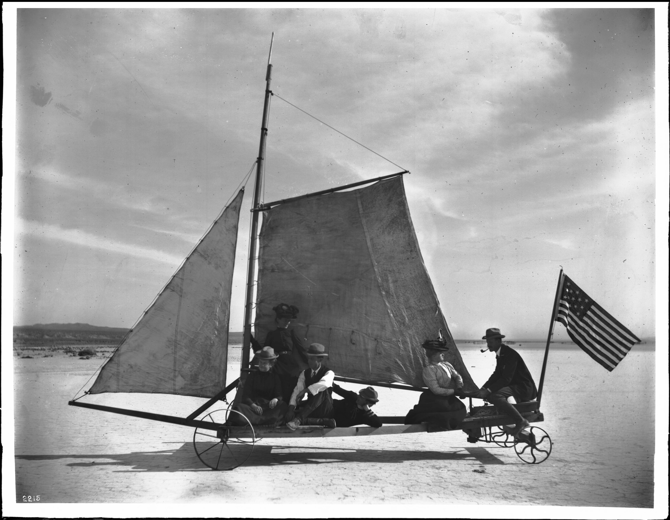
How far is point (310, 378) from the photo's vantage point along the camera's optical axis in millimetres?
7371

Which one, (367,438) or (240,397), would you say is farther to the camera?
(367,438)

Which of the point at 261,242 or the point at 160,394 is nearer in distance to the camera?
the point at 261,242

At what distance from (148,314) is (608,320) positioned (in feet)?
23.0

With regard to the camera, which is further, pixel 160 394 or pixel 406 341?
pixel 160 394

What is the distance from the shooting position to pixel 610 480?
25.3 ft

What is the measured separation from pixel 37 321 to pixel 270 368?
13.0 ft

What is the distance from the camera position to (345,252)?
28.1 ft

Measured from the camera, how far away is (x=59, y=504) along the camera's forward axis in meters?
7.21

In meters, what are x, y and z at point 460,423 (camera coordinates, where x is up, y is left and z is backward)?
(-2.46, -1.88, -7.76)

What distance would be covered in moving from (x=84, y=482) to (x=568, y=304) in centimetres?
767

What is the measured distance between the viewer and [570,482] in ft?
24.7

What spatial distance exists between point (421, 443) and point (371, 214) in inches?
173

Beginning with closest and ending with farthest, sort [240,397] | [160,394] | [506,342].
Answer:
[240,397] → [506,342] → [160,394]

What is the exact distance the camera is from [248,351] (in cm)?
801

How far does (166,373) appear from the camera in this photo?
772 cm

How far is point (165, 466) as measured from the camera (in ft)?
25.6

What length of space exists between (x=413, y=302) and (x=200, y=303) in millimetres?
3367

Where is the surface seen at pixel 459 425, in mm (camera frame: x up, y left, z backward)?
(-2483, -1862, -7738)

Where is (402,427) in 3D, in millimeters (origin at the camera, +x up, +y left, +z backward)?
(-2436, -982, -7512)

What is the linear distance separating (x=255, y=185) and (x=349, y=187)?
1552 millimetres

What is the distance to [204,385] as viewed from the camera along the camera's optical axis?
7824 millimetres

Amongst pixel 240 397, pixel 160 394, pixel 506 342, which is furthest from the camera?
pixel 160 394
